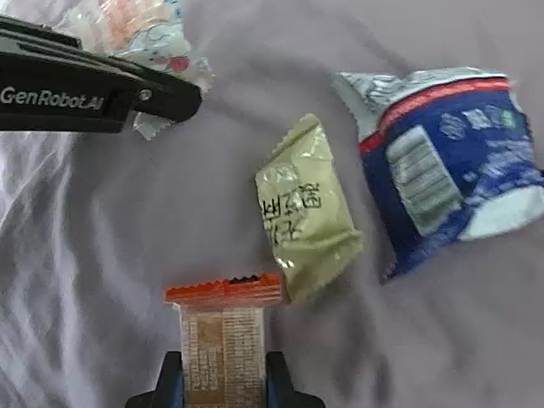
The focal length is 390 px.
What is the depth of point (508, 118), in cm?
9.5
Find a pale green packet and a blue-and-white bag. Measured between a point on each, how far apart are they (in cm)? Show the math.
Pale green packet: pixel (307, 212), depth ≈ 11.2 cm
Blue-and-white bag: pixel (449, 167), depth ≈ 9.7 cm
Difference across the image ≈ 4.3 cm
Depth difference = 11.2 − 9.7 = 1.5 cm
Total distance = √(difference across the image² + depth difference²) = √(4.3² + 1.5²) = 4.6 cm
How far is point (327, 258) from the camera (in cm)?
10.8
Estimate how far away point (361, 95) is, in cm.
12.2
